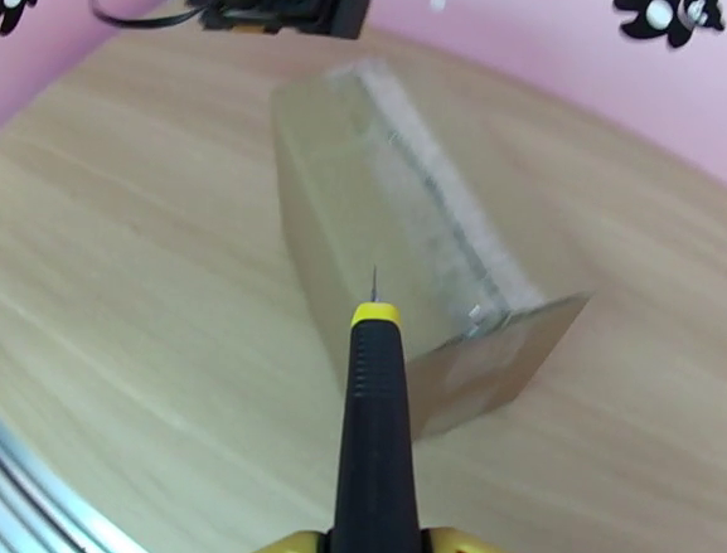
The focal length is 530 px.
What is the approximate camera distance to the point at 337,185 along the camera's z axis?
0.315 metres

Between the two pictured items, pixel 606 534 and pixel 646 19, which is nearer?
pixel 606 534

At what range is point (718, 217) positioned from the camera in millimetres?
557

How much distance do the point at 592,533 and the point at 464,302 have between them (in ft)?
0.809

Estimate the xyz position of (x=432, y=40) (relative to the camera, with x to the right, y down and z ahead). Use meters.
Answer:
(0.100, -0.342, 0.709)

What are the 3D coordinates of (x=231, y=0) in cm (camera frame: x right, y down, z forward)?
(-7.9, -16.6, 27.8)

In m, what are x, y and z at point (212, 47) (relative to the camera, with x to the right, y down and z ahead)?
(-0.218, -0.332, 0.690)

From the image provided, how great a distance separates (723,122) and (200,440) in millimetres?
698

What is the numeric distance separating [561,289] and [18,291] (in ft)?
1.625

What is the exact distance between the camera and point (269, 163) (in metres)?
0.555

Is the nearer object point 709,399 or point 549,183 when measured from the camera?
point 709,399

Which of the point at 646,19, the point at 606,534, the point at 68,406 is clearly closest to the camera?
the point at 606,534

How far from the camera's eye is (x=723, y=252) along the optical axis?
525 mm

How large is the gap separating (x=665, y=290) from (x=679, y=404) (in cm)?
12.9

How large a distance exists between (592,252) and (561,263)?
10.12 inches

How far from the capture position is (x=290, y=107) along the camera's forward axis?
35.4 cm

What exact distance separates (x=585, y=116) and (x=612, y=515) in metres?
0.501

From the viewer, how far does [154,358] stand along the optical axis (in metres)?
0.425

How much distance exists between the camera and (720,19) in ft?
1.477

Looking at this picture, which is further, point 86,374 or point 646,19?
point 646,19

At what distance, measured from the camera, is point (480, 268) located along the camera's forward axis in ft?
0.924

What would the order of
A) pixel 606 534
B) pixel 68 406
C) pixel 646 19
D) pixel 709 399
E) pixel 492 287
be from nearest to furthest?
1. pixel 492 287
2. pixel 606 534
3. pixel 68 406
4. pixel 709 399
5. pixel 646 19

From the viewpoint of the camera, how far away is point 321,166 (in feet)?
1.060
